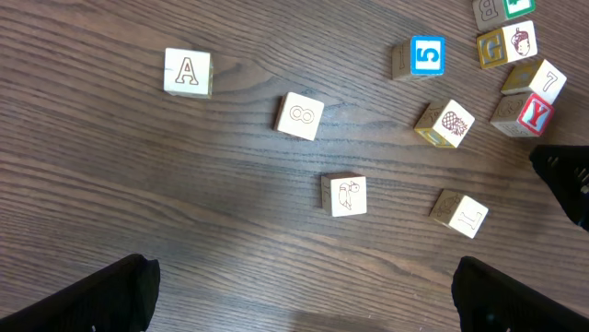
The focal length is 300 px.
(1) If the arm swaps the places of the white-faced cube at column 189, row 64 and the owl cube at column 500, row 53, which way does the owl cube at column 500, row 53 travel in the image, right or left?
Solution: left
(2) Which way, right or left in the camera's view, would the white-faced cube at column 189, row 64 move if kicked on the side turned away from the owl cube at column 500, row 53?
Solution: right
